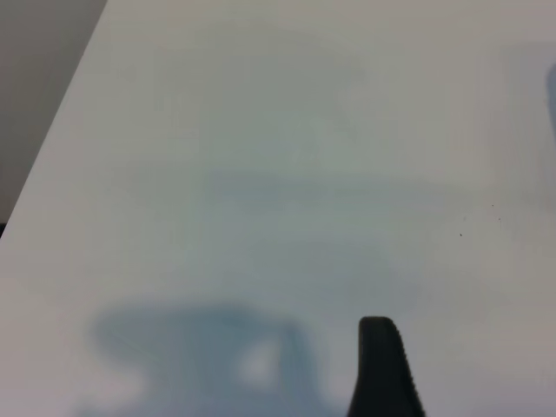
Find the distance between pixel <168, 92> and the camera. 306mm
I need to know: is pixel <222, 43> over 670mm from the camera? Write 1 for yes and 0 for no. 0
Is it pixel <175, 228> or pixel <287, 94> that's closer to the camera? Pixel <175, 228>
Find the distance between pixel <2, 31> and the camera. 477mm
